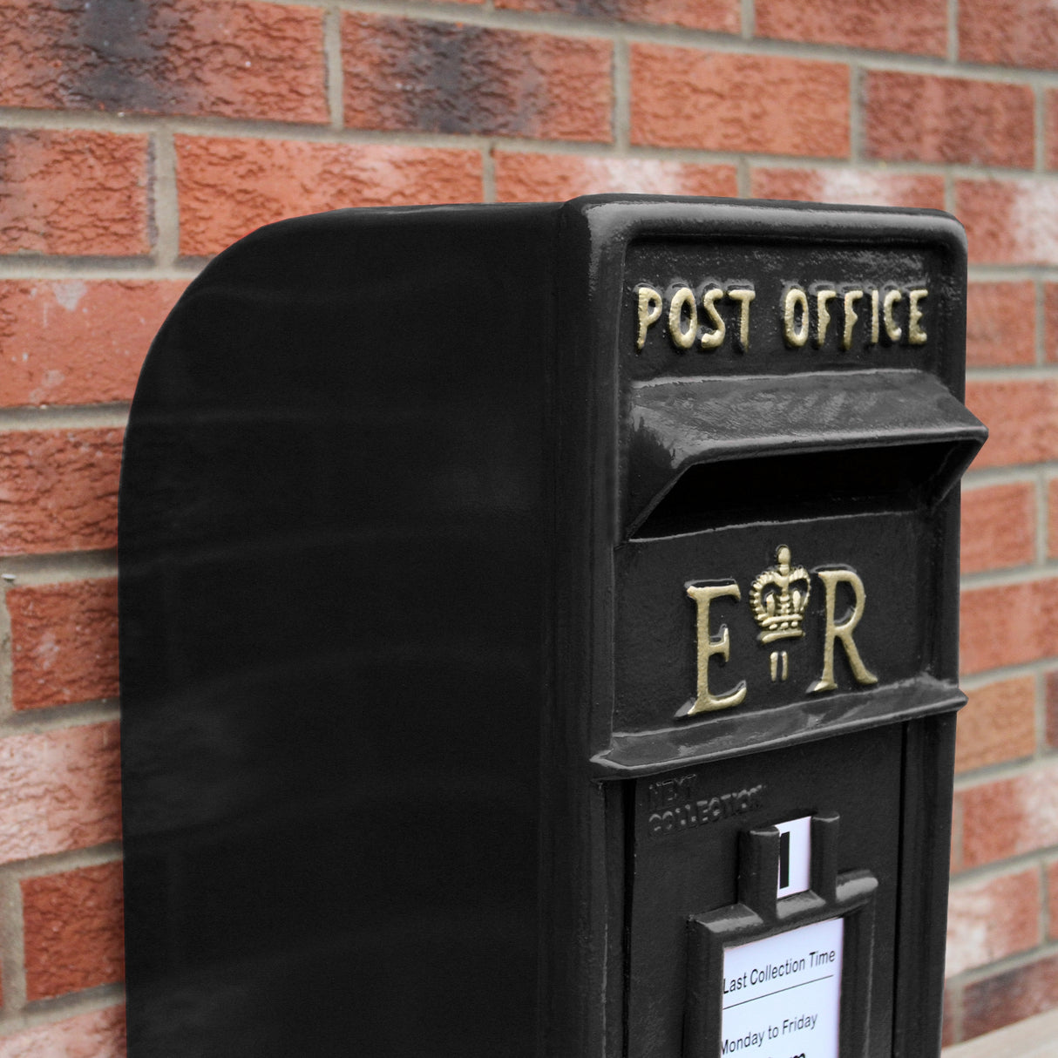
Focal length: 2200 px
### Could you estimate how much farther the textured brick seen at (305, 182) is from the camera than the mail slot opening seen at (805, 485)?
9.2 inches.

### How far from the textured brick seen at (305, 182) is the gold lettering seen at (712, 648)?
16.7 inches.

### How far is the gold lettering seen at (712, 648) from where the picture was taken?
36.9 inches.

